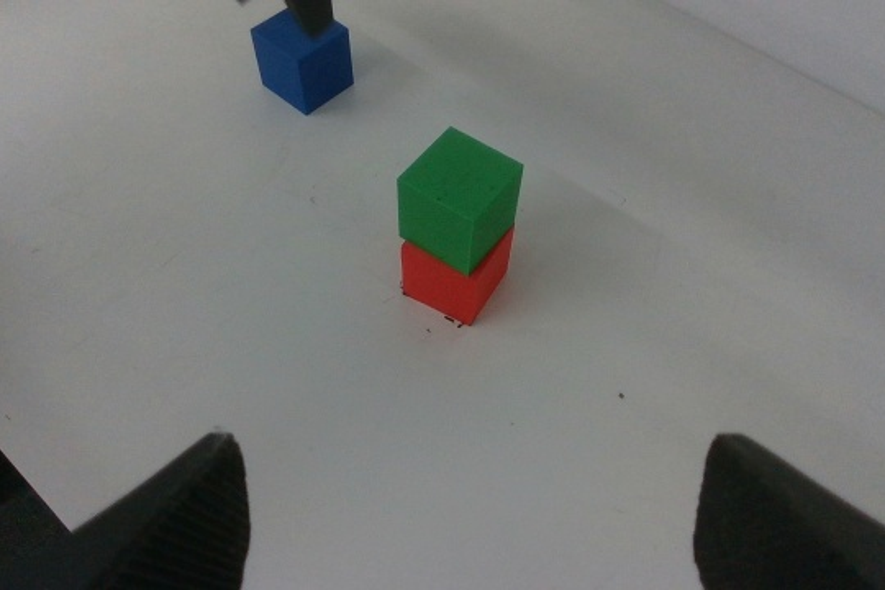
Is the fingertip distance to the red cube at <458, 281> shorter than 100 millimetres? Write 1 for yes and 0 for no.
0

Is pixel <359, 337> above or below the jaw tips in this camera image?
above

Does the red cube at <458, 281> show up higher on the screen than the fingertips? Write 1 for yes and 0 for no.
1

